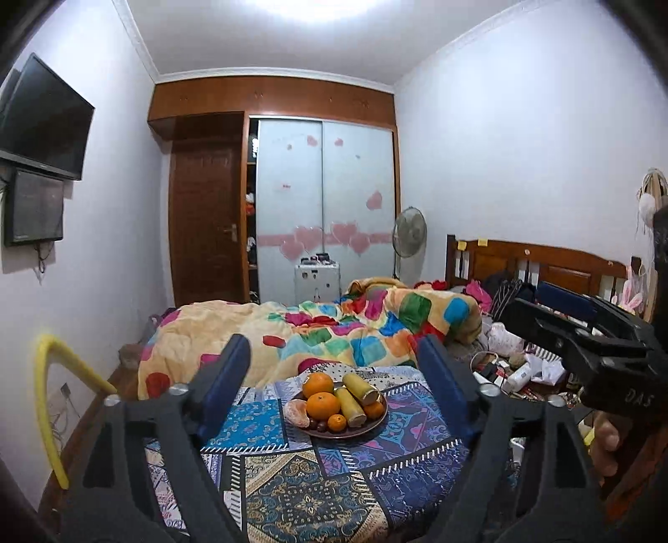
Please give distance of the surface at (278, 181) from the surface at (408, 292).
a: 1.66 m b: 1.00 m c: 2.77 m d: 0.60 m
a
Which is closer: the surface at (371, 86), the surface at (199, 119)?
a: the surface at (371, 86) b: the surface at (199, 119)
b
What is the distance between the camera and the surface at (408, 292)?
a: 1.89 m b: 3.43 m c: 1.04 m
c
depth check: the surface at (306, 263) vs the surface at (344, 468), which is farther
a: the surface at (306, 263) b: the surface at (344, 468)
a
